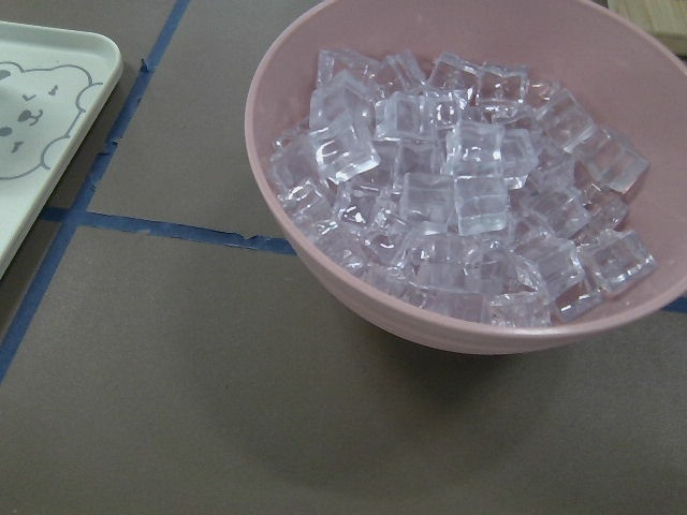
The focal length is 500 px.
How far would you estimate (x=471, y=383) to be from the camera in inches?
9.81

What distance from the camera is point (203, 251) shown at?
0.283 m

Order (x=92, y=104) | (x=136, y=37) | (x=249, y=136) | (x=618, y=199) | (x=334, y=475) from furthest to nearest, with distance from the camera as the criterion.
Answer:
(x=136, y=37) > (x=92, y=104) > (x=618, y=199) > (x=334, y=475) > (x=249, y=136)

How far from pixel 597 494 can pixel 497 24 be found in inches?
9.54

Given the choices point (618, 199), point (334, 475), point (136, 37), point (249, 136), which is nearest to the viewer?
point (249, 136)

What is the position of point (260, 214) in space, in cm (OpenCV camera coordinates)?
(-5.0, -2.8, 29.6)

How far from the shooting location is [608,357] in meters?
0.258

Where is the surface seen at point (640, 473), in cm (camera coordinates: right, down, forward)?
(13.8, 9.9, 23.1)

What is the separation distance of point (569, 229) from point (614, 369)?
8.0 cm

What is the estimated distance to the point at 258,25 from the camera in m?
0.383

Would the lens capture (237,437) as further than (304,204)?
Yes

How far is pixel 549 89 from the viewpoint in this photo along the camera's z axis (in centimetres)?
27.4

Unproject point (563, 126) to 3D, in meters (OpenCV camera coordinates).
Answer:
(0.114, -0.070, 0.260)

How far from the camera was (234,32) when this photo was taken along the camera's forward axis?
0.378 meters

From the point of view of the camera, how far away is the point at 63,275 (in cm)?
27.4

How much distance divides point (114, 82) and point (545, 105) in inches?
10.85

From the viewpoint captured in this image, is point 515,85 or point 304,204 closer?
point 304,204

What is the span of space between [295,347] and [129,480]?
0.314 feet

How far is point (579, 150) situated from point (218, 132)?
0.710 feet

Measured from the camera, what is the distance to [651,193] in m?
0.241

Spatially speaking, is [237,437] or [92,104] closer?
[237,437]

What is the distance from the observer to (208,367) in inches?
9.86

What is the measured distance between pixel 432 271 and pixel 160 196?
0.176m
